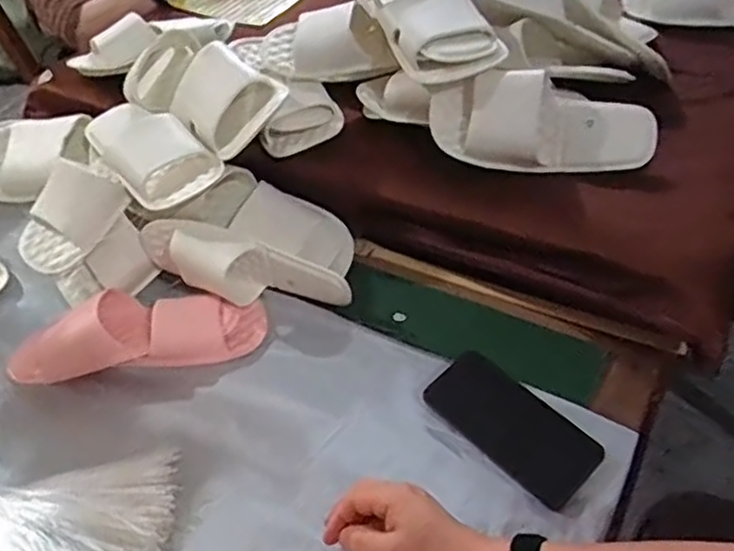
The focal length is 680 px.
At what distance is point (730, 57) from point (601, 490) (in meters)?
0.616

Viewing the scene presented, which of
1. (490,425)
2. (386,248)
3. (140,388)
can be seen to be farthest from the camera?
(386,248)

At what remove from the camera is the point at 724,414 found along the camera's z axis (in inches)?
53.55

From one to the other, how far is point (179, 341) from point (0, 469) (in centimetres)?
20.2

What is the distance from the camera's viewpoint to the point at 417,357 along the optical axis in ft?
2.305

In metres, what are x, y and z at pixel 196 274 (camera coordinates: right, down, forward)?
(-0.185, -0.002, 0.747)

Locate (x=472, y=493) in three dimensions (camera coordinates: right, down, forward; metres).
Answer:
(0.092, 0.188, 0.590)

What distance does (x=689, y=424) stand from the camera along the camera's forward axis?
1.356 m

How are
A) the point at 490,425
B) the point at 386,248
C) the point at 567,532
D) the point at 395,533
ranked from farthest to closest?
the point at 386,248 > the point at 490,425 > the point at 567,532 > the point at 395,533

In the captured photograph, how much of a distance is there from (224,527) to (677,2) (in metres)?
0.875

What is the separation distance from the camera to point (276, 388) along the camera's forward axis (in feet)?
2.294

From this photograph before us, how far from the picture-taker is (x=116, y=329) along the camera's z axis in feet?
2.326

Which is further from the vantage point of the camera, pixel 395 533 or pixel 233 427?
pixel 233 427

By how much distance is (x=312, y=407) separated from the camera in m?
0.672

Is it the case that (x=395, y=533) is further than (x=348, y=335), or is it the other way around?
(x=348, y=335)

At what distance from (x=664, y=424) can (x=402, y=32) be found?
3.278 feet

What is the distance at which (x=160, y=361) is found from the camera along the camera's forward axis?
0.727m

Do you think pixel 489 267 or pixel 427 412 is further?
pixel 489 267

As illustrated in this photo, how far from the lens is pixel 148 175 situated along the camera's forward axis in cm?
74.0

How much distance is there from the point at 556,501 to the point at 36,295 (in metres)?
0.647

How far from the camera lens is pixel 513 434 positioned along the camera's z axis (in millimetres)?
632

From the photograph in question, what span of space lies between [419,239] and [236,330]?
0.749 ft

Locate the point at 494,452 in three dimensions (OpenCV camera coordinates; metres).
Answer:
(0.118, 0.163, 0.631)
